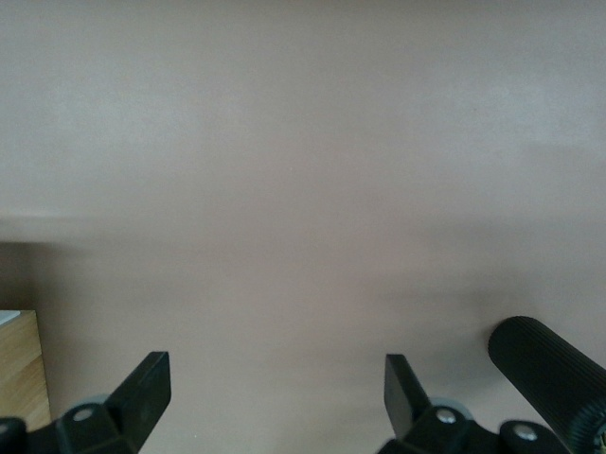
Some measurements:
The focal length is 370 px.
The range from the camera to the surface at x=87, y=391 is 59 cm.
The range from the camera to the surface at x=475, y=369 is 58 cm.
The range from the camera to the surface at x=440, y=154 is 51 cm.
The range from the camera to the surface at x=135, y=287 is 55 cm.
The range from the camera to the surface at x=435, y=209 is 53 cm.
